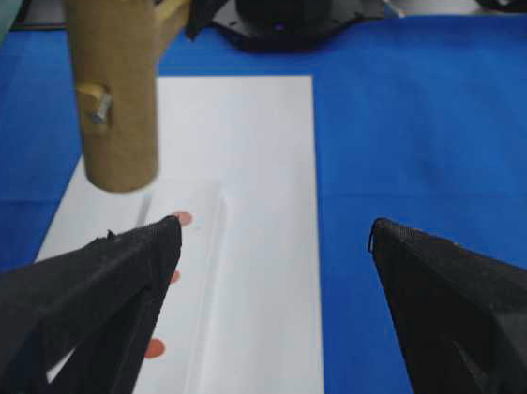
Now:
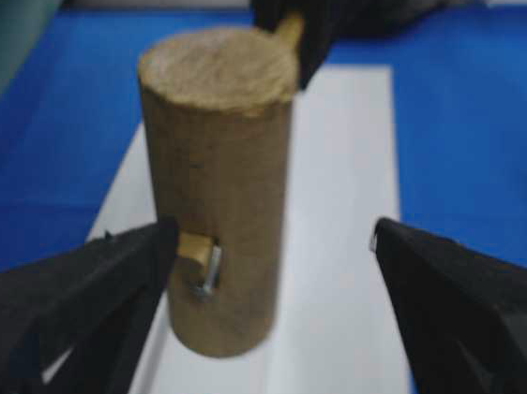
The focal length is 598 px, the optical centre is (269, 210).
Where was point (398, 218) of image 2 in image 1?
[317, 199]
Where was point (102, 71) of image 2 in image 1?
[55, 84]
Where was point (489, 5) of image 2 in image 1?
[401, 19]
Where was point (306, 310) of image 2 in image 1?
[239, 274]
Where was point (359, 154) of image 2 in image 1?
[285, 148]
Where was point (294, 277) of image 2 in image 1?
[230, 249]
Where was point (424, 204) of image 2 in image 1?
[339, 187]
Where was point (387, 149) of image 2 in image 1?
[309, 143]
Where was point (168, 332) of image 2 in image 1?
hidden
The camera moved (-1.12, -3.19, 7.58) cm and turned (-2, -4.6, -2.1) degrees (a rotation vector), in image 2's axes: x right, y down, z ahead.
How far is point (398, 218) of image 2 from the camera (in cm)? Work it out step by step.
Same point in image 1: (317, 199)
Lens distortion: small
With the camera's turn undone = (317, 199) rotated by (2, 4.6, 2.1) degrees = (367, 181)
Shift in y = 181 - 218 = -37 px
Pixels from centre = 181 - 210 = -29 px
Depth = (focal length × move down - pixels from centre × move ahead) / shift = (598 × (-3.19) - (-29) × 7.58) / (-37) = (-1907.62 - (-219.82)) / (-37) = -1687.8 / (-37) = 45.6 cm
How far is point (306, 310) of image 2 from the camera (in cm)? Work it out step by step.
Same point in image 1: (239, 274)
Lens distortion: small
With the camera's turn undone = (239, 274) rotated by (2, 4.6, 2.1) degrees = (285, 253)
Shift in y = 253 - 310 = -57 px
Pixels from centre = 253 - 210 = 43 px
Depth = (focal length × move down - pixels from centre × move ahead) / shift = (598 × (-3.19) - 43 × 7.58) / (-57) = (-1907.62 - 325.94) / (-57) = -2233.56 / (-57) = 39.2 cm
